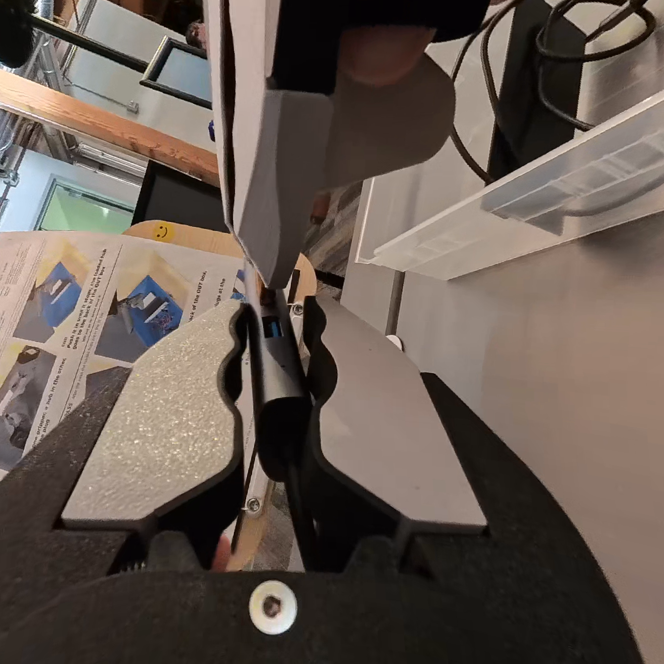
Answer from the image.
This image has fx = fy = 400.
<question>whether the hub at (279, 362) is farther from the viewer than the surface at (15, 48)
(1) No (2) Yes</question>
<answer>1</answer>
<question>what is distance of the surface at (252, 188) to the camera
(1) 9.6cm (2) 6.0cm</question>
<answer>1</answer>
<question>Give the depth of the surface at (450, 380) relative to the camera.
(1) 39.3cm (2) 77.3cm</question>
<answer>1</answer>
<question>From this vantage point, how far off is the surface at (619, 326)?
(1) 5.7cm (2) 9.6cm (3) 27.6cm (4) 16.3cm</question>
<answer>3</answer>
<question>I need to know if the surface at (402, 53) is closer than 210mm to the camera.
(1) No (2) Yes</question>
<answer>2</answer>
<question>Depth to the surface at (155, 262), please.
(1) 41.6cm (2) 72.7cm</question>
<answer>1</answer>
